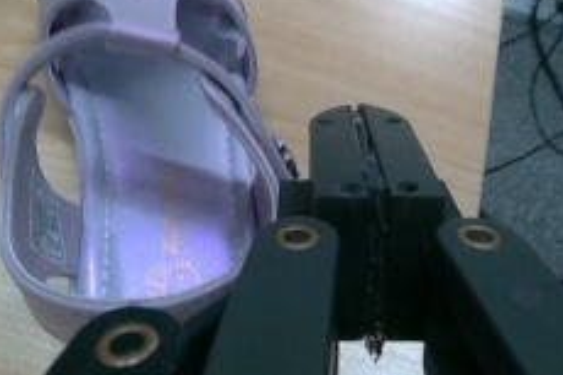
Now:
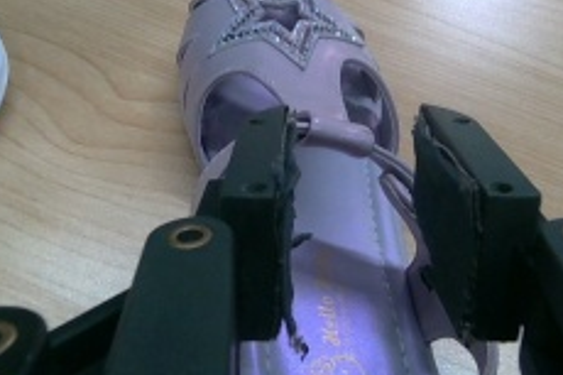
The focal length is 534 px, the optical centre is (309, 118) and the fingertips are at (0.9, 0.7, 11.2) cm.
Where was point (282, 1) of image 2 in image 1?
out of view
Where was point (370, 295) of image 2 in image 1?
[215, 209]
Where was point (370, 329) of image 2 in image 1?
[211, 239]
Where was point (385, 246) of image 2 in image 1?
[235, 164]
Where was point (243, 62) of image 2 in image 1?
out of view
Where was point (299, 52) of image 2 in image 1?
out of view
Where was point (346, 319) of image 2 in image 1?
[187, 231]
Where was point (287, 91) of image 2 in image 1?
[120, 9]
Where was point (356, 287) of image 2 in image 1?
[201, 202]
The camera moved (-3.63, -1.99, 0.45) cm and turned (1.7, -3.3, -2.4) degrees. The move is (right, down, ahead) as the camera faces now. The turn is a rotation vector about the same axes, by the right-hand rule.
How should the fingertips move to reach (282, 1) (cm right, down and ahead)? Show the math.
Match in image 1: out of view, so can't triangulate
Depth ≈ 17.1 cm
Right of the camera = (x − centre x) × depth ÷ focal length = (282 − 309) × 17.1 ÷ 534 = -0.9 cm
Down from the camera = (y − centre y) × depth ÷ focal length = (1 − 118) × 17.1 ÷ 534 = -3.7 cm
From the fingertips = (right, down, depth) − fingertips = (-0.9, -3.7, 17.1) − (0.9, 0.7, 11.2) = (-1.8, -4.4, 5.9) cm
Between the fingers? no
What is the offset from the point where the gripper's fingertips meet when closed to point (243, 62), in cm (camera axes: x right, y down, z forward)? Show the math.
Match in image 1: out of view, so can't triangulate
Depth ≈ 15.3 cm
Right of the camera = (x − centre x) × depth ÷ focal length = (243 − 309) × 15.3 ÷ 534 = -1.9 cm
Down from the camera = (y − centre y) × depth ÷ focal length = (62 − 118) × 15.3 ÷ 534 = -1.6 cm
From the fingertips = (right, down, depth) − fingertips = (-1.9, -1.6, 15.3) − (0.9, 0.7, 11.2) = (-2.8, -2.3, 4.1) cm
Between the fingers? no
